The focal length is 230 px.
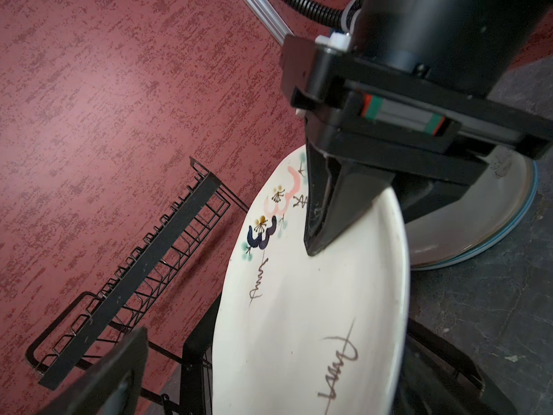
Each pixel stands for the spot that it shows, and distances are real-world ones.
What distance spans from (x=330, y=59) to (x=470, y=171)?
69 millimetres

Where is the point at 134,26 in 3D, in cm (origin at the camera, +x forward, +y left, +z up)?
(52.9, 33.7, 40.0)

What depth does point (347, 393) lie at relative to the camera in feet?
0.305

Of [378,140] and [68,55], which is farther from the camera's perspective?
[68,55]

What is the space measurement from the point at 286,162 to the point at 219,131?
0.473 meters

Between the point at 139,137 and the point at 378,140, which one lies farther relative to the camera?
the point at 139,137

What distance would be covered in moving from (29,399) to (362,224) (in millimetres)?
817

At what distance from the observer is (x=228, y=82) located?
2.053ft

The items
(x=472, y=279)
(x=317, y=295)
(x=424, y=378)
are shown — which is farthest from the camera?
(x=472, y=279)

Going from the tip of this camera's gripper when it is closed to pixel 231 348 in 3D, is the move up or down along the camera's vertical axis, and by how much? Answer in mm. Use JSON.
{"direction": "down", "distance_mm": 57}

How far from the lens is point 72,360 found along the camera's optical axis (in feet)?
0.728

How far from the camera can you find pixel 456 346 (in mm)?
219

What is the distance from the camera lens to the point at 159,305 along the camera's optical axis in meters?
0.589

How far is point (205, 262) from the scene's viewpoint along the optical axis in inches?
24.82

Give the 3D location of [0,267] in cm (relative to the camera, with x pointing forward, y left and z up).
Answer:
(45.8, 58.4, -11.9)

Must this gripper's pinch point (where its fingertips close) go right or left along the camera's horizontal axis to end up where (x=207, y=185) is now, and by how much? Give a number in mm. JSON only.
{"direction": "left", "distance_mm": 70}

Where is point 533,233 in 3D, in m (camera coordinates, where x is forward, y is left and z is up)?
(0.232, -0.237, -0.023)

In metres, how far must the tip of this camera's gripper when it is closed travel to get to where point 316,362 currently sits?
0.038

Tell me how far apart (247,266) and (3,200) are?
23.23 inches

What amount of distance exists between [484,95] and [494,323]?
21.8 centimetres

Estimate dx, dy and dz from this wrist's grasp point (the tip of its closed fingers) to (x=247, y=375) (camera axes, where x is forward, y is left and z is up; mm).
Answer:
(73, 14, -62)

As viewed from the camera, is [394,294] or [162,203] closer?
[394,294]

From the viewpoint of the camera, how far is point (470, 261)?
0.254 metres

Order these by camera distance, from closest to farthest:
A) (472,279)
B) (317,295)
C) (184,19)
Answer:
(317,295) → (472,279) → (184,19)

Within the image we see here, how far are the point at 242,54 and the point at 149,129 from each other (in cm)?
31.7

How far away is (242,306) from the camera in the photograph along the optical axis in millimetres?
209

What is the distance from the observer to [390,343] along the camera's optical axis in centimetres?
7.7
